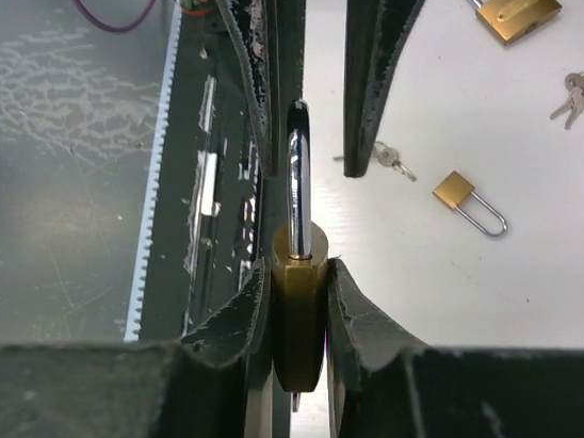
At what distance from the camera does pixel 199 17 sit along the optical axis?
1.685 ft

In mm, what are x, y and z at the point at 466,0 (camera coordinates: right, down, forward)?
(192, -241, 448)

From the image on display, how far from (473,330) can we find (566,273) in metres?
0.096

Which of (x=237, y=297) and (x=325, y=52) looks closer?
(x=237, y=297)

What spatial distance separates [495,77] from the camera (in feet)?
1.367

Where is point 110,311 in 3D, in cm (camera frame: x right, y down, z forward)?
(-18.7, 9.6, 43.3)

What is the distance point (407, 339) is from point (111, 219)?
1.458 feet

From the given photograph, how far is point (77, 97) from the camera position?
524 mm

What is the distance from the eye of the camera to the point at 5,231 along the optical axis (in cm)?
49.0

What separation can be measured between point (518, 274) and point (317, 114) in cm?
25.4

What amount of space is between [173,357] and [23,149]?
587 mm

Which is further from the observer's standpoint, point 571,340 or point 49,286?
point 49,286

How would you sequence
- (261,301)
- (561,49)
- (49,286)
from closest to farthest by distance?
1. (261,301)
2. (561,49)
3. (49,286)

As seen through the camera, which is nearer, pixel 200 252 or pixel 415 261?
pixel 415 261

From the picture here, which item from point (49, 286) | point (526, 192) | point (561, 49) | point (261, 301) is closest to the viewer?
point (261, 301)

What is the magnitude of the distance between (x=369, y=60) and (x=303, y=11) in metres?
0.450

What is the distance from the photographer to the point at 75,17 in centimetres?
56.5

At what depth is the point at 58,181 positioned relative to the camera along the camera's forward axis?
1.620 ft

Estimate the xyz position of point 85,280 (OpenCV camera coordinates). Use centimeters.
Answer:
(-22.0, 6.6, 45.0)

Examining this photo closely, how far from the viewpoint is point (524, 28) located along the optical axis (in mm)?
411

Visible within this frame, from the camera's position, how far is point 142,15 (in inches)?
21.13

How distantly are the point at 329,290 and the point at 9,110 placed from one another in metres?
0.590

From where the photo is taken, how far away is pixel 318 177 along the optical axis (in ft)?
1.409
